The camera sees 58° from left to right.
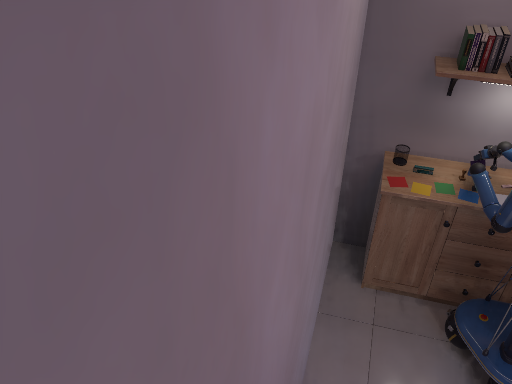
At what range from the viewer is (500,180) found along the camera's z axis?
2571 mm

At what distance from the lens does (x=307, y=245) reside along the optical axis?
4.113ft

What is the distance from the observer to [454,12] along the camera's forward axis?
2.264 meters

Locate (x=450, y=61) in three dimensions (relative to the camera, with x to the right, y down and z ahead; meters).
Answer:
(0.990, -0.664, 2.345)

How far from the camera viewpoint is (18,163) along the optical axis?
0.142 metres

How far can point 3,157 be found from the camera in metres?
0.136

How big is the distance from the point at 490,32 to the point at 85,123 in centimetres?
242.0

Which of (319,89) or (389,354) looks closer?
(319,89)

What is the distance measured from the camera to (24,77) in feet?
0.455

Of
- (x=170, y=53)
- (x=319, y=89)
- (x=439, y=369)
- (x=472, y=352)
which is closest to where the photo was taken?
(x=170, y=53)

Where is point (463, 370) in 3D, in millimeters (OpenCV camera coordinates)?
(1147, 987, 2548)

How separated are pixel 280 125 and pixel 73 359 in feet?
1.348

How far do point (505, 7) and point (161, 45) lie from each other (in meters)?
2.461

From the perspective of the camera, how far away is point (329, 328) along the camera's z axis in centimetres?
275.9

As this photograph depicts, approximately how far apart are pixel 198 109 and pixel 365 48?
2398 mm

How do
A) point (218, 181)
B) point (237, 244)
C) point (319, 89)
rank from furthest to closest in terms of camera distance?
point (319, 89) > point (237, 244) > point (218, 181)

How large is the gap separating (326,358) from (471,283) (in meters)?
0.964

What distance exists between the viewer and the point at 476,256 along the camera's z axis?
8.486 feet

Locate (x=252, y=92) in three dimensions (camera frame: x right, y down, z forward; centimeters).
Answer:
(-0.3, -8.7, 40.3)

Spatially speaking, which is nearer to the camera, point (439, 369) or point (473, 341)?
point (473, 341)

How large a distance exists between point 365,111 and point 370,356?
140.7 cm

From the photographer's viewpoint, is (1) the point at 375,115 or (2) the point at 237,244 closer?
(2) the point at 237,244

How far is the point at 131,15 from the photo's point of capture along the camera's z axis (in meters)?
0.191
